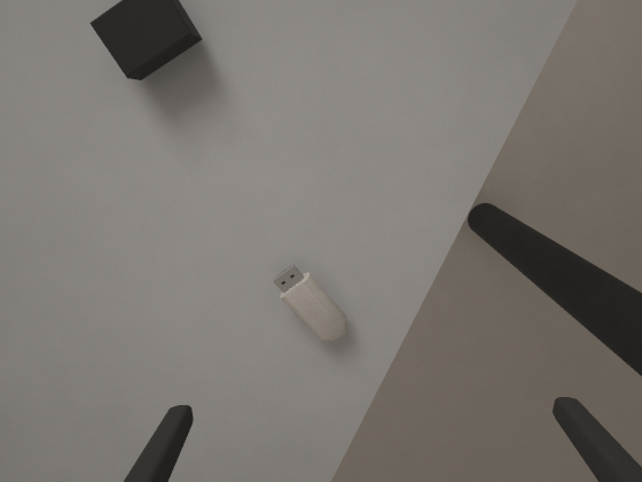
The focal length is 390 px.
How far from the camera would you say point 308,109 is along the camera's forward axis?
0.185 metres

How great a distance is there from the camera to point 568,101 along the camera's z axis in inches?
38.13

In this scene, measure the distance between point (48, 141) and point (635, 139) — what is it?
127.4 centimetres

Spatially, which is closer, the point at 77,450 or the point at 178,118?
the point at 178,118

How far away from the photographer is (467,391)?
1.264 m

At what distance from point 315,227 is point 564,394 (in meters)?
1.427

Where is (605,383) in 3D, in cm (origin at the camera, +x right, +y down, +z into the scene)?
(93.7, 46.9, 124.1)

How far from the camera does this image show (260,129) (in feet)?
0.618

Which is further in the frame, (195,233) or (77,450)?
(77,450)

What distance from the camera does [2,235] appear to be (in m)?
0.210

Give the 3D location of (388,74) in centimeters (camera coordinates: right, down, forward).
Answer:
(3.1, -7.8, 17.8)

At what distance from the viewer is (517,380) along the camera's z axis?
4.084 ft

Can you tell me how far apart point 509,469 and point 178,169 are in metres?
1.633

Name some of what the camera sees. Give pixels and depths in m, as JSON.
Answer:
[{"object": "block", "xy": [146, 29], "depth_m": 0.163}]

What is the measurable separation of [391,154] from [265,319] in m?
0.115

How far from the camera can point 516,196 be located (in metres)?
1.051

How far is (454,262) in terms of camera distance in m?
1.119

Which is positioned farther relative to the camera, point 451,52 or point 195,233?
point 195,233
